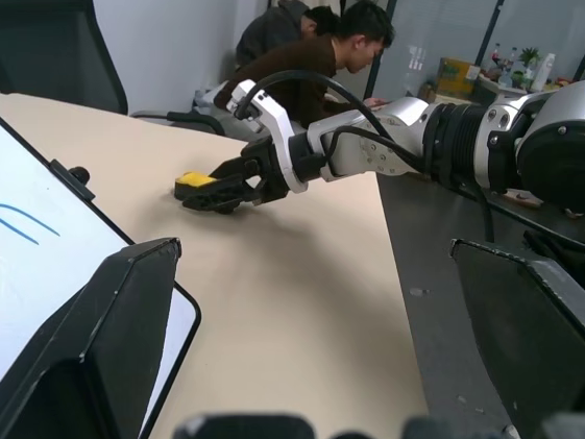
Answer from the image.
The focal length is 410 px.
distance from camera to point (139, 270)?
about 76 mm
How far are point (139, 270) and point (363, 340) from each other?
about 286 mm
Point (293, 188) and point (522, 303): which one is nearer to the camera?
point (522, 303)
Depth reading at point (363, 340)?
about 334 mm
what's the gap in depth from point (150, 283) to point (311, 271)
about 318 mm
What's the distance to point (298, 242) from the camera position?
about 440 mm
